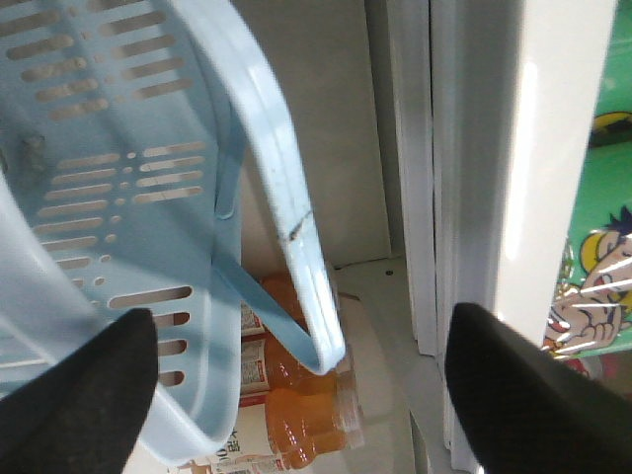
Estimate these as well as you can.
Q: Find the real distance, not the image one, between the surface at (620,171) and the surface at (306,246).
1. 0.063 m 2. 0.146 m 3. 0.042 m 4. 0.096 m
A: 2.
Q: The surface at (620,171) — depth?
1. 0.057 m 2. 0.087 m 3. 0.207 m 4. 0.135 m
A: 3.
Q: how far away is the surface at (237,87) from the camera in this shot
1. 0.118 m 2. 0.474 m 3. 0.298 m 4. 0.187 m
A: 1.
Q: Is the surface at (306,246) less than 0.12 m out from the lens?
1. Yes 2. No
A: 2.
